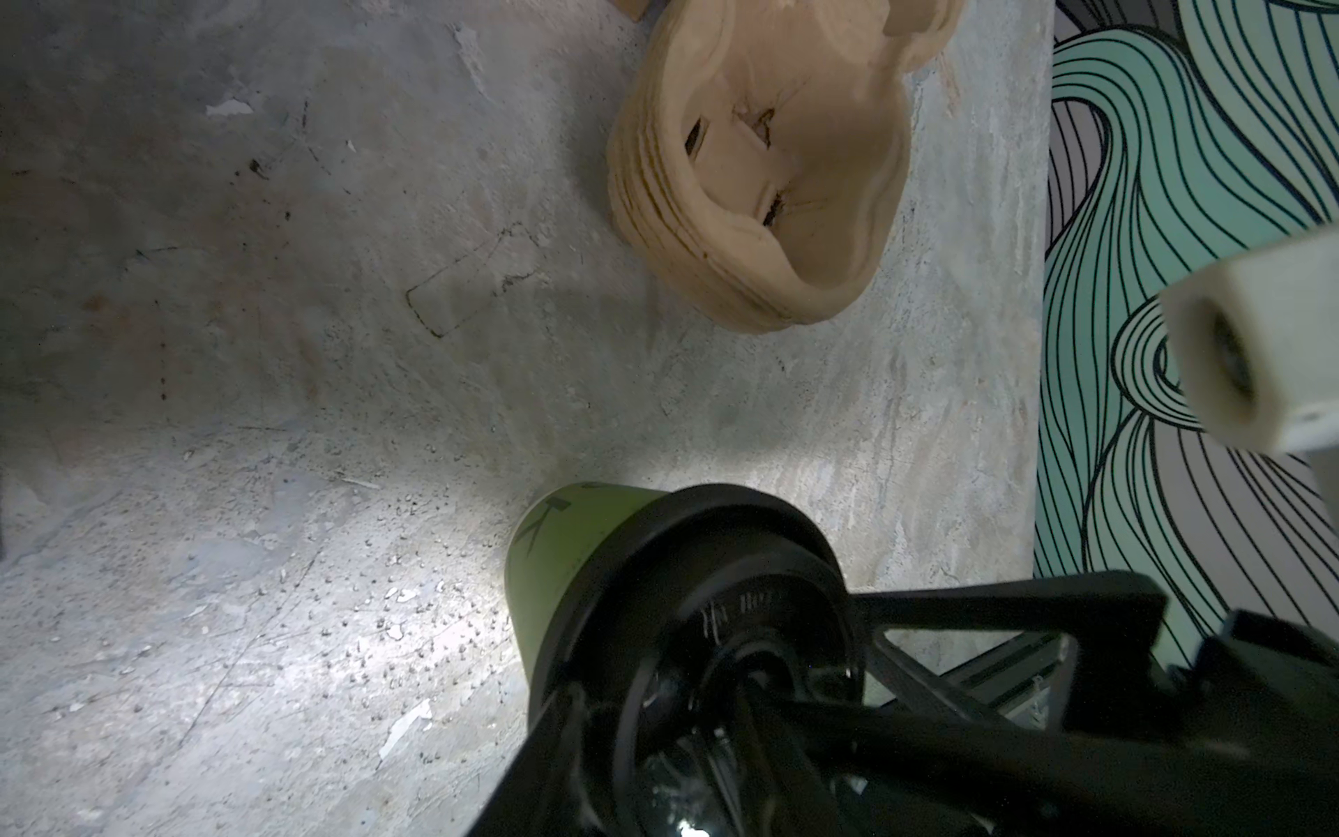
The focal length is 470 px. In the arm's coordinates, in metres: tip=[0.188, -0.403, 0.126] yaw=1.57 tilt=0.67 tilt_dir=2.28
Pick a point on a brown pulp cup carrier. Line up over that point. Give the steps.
Brown pulp cup carrier: at (761, 183)
Going straight down, the gripper lands at: (657, 690)
Offset right in the image: about 0.098 m
Offset up in the image: about 0.144 m
Image right, in the arm's axes = (cos(yaw), sin(yaw)) = (cos(1.57), sin(1.57)) = (0.001, 1.000)
Image up, in the arm's axes = (-sin(yaw), cos(yaw)) = (-1.000, 0.001)
Move = offset right * image right + offset up * image up = 0.098 * (0.001, 1.000) + 0.144 * (-1.000, 0.001) = (-0.144, 0.098) m
New position = tip + move = (0.188, -0.403) + (-0.144, 0.098) = (0.044, -0.305) m
Distance to move = sqrt((-0.144)^2 + 0.098^2) = 0.174 m
Already lined up (within 0.02 m)? 0.174 >= 0.02, so no
